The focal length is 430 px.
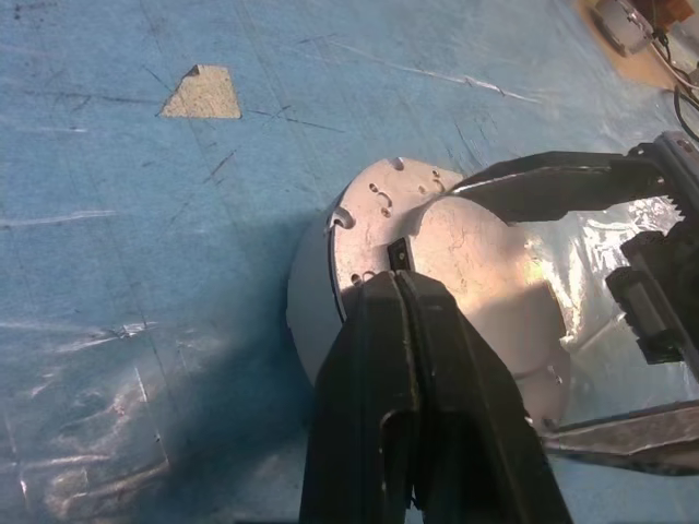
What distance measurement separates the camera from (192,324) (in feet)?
0.381

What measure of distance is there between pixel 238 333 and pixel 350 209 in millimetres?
47

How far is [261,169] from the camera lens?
0.501 feet

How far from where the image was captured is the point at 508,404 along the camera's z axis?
0.062 m

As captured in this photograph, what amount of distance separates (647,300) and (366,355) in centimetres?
12.1

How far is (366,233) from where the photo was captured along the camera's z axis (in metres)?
0.118

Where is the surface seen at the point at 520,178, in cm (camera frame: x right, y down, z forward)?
(5.3, -2.7, 13.6)

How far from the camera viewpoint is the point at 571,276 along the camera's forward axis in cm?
24.4

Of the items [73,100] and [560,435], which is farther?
[73,100]

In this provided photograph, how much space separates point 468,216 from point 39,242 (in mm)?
115

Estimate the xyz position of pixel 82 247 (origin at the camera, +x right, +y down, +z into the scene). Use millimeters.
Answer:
(-68, -4, 109)

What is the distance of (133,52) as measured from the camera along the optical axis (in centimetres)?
14.4

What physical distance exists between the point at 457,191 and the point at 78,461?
122mm

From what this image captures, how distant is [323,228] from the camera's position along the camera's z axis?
117 mm

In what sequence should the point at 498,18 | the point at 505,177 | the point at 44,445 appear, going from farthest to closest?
the point at 498,18 > the point at 505,177 > the point at 44,445

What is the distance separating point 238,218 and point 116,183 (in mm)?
36

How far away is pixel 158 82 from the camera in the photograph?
0.144 meters

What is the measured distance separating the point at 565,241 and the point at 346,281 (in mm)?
200

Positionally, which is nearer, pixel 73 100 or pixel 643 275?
pixel 73 100

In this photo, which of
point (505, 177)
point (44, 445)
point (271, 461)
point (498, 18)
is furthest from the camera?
point (498, 18)

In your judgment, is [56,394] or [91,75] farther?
[91,75]

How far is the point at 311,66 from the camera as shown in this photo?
0.640ft

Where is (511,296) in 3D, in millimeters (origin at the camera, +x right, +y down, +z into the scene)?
(47, 9, 125)
